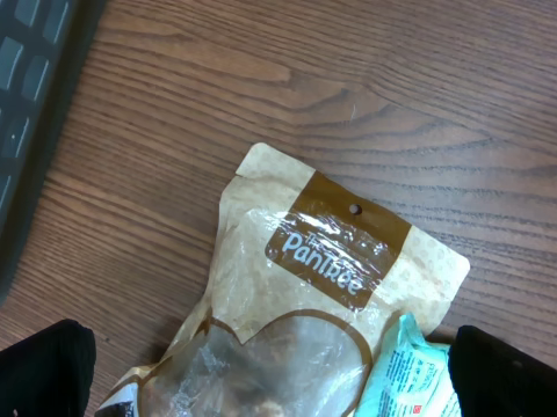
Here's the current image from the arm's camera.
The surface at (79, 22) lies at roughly 23.9 cm from the camera.
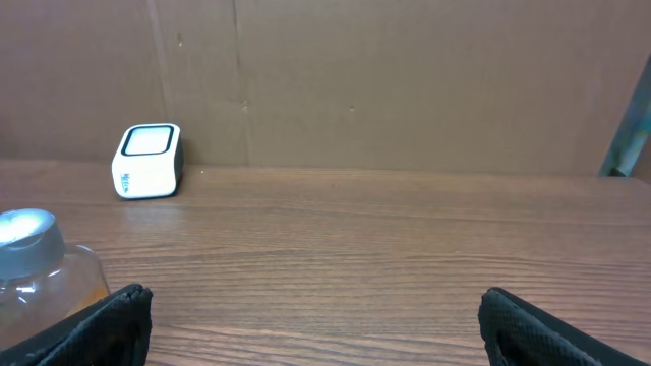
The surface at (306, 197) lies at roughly 52.7 cm from the camera.
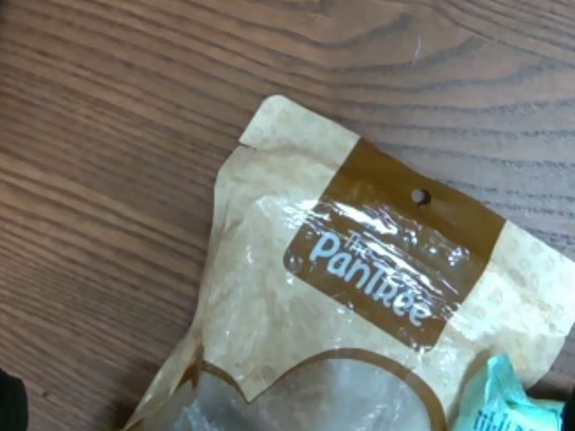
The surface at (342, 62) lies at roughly 24.4 cm from the camera.
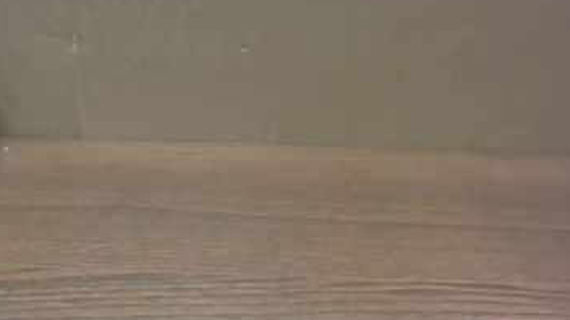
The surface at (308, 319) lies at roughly 36.8 cm from the camera.
